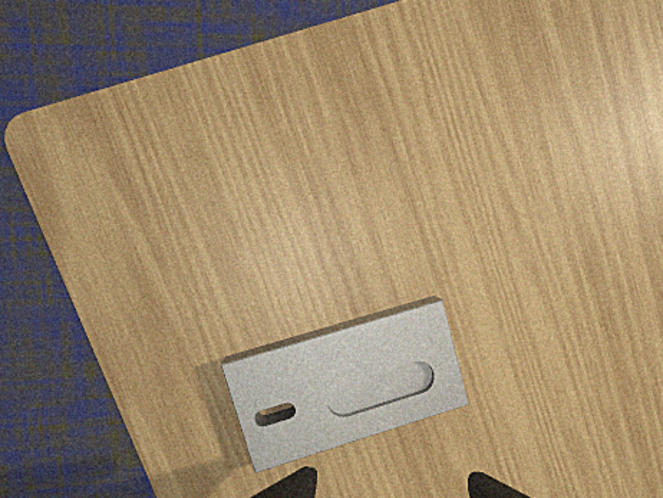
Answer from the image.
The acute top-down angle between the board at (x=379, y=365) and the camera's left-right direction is 15°.
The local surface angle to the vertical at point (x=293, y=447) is 90°.
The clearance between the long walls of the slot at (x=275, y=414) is 0.007 metres.
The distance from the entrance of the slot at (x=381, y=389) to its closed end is 0.004 metres.
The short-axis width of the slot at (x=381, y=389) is 0.013 metres.
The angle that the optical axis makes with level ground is 86°.
